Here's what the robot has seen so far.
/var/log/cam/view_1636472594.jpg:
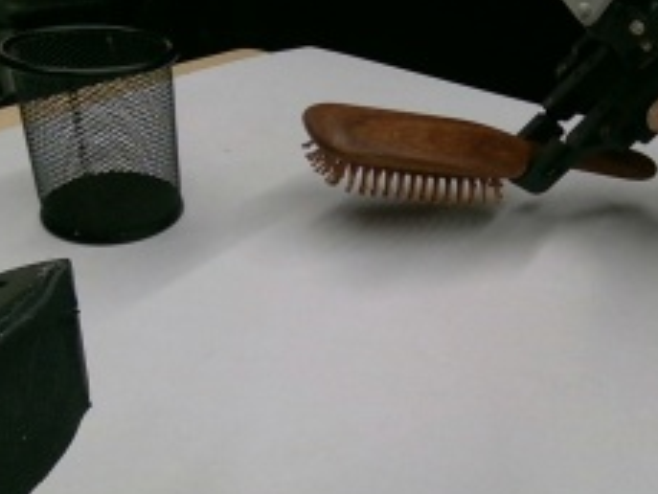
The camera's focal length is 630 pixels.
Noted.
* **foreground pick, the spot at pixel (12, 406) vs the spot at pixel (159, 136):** the spot at pixel (12, 406)
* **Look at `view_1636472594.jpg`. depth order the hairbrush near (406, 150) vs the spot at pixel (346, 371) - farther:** the hairbrush near (406, 150)
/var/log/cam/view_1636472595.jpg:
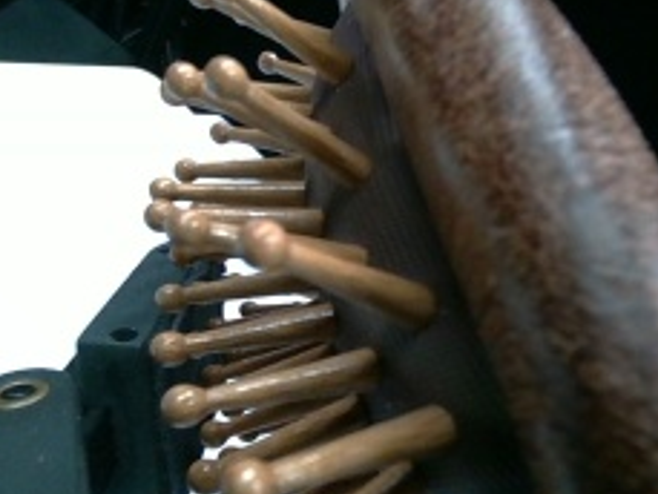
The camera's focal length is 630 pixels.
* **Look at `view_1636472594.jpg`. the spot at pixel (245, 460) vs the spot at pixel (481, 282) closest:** the spot at pixel (245, 460)
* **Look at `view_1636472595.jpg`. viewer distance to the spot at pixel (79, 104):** 53 centimetres
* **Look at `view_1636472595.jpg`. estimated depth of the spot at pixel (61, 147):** 45 centimetres
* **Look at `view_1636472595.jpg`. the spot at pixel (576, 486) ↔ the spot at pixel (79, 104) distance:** 55 centimetres
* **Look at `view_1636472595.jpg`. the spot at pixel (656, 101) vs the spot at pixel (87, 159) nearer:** the spot at pixel (87, 159)
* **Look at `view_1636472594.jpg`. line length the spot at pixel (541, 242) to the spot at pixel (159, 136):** 24 centimetres
